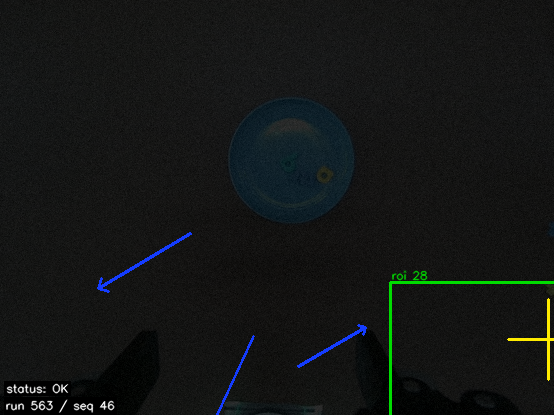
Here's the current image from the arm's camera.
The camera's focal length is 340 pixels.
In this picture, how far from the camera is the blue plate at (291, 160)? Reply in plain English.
The picture puts the blue plate at (291, 160) at a depth of 538 millimetres.
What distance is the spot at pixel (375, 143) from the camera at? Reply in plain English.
From the viewpoint of this photo, the spot at pixel (375, 143) is 541 millimetres away.
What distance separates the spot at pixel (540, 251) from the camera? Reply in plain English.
The camera sees the spot at pixel (540, 251) at a depth of 579 millimetres.
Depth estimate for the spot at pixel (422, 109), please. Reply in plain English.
Seen from the camera, the spot at pixel (422, 109) lies at a depth of 528 millimetres.
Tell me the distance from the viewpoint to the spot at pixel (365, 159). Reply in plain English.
The camera sees the spot at pixel (365, 159) at a depth of 547 millimetres.
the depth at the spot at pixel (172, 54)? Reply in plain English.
The spot at pixel (172, 54) has a depth from the camera of 515 millimetres.
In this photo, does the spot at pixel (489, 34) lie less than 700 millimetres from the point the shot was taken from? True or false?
true
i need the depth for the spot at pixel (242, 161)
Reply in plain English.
From the viewpoint of this photo, the spot at pixel (242, 161) is 538 millimetres away.
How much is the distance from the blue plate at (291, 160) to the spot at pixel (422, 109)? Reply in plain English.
The direct distance between the blue plate at (291, 160) and the spot at pixel (422, 109) works out to 223 millimetres.
